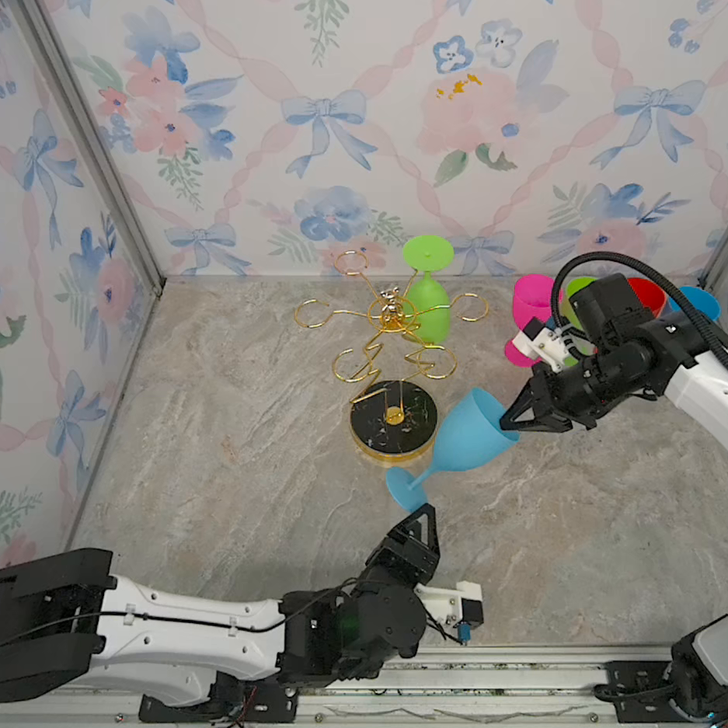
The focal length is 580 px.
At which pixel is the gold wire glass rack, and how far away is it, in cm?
(393, 415), 99.9 cm
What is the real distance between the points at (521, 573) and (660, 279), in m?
0.50
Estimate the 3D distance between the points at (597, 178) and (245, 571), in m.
0.90
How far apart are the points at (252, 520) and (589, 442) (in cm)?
57.3
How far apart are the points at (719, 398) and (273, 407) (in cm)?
73.6
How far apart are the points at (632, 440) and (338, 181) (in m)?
0.70
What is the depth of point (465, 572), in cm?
85.7
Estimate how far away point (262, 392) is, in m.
1.06
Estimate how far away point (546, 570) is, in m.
0.86
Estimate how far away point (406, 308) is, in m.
0.79
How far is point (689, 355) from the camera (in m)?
0.54
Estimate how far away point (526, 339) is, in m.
0.75
